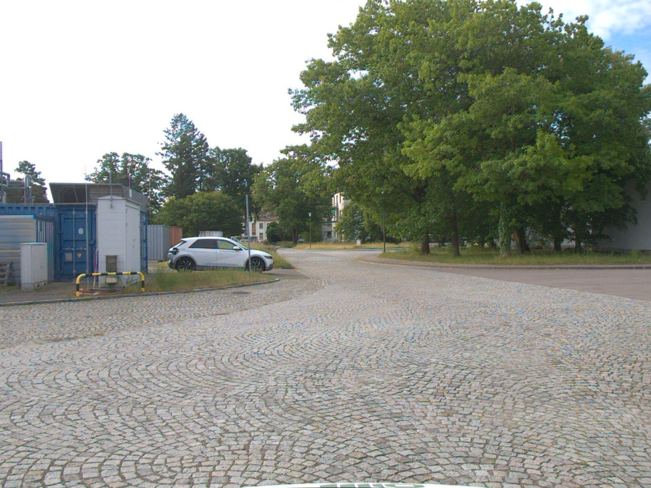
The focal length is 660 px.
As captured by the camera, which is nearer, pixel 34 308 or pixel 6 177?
pixel 34 308

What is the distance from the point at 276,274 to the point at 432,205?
1303 centimetres

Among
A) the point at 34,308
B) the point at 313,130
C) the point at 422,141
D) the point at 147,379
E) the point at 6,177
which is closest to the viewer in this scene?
the point at 147,379

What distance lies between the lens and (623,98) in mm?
33775

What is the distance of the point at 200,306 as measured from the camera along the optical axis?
55.9 ft

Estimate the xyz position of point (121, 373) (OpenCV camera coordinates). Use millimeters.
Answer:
(-2364, 1431, 7660)

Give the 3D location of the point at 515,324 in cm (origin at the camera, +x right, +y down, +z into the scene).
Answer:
(328, 133, 1128)

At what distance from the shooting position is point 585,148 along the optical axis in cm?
3163

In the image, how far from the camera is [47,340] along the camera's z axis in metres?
11.7

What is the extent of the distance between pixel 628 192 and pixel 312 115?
21.4 m

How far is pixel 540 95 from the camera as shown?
30928mm

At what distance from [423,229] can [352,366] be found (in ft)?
113

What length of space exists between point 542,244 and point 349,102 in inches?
708

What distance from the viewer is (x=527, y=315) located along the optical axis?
1269 centimetres

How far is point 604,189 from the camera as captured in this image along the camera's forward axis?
33.3 m

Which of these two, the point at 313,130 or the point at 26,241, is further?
the point at 313,130

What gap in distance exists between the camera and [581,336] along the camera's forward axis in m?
10.2

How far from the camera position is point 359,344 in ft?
31.3

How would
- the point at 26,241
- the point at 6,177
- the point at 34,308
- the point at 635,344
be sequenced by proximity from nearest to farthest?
the point at 635,344, the point at 34,308, the point at 26,241, the point at 6,177

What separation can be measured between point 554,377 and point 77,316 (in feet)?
36.7

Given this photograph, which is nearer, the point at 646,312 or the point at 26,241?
the point at 646,312

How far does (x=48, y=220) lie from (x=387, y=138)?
20869mm

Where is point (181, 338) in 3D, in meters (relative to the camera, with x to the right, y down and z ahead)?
(-2.30, 1.45, 10.57)
